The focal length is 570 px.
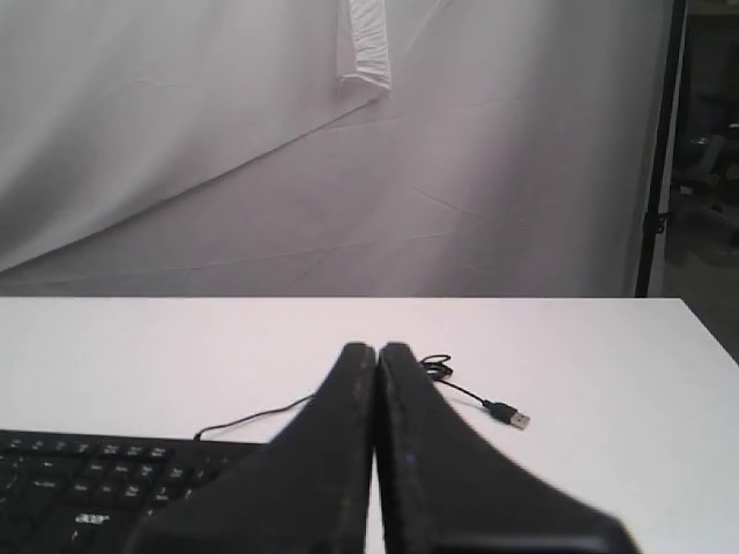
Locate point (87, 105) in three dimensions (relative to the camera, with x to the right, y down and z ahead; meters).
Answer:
(-0.499, -0.262, 1.018)

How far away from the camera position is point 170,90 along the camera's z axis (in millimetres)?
1015

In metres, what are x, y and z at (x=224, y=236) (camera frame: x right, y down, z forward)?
(-0.289, -0.035, 1.141)

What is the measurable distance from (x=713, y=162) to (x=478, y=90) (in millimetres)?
1974

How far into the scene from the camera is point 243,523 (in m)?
0.053

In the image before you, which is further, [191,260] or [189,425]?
[191,260]

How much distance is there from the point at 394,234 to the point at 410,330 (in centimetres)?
49.5

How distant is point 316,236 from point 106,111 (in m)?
0.438

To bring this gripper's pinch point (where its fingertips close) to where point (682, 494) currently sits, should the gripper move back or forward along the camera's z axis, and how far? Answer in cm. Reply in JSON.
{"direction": "forward", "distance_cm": 27.8}

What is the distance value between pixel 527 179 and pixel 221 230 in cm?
59.7

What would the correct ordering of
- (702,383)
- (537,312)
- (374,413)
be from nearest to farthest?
(374,413) → (702,383) → (537,312)

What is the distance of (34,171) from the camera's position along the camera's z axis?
105.1 centimetres

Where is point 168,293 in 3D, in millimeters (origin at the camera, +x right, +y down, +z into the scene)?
(-422, 85, 1199)

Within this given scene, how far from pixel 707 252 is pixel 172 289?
2.218 meters

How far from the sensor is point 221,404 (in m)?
0.517

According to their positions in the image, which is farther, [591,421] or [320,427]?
[591,421]

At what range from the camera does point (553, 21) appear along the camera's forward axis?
3.063 ft

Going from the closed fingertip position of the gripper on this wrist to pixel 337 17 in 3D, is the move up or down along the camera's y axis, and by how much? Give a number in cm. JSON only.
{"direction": "up", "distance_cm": 43.1}

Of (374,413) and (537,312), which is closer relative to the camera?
(374,413)

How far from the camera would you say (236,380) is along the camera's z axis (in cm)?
55.3

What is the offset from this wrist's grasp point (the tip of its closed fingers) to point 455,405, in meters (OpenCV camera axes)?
(0.074, 0.100, 0.379)

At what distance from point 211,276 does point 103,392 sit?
0.644m

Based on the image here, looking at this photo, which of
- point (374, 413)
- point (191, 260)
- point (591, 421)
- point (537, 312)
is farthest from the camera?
point (191, 260)

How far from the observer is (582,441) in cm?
45.1

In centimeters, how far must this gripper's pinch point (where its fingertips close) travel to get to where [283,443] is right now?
4.6

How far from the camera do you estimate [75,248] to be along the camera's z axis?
45.42 inches

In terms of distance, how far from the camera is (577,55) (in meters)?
0.951
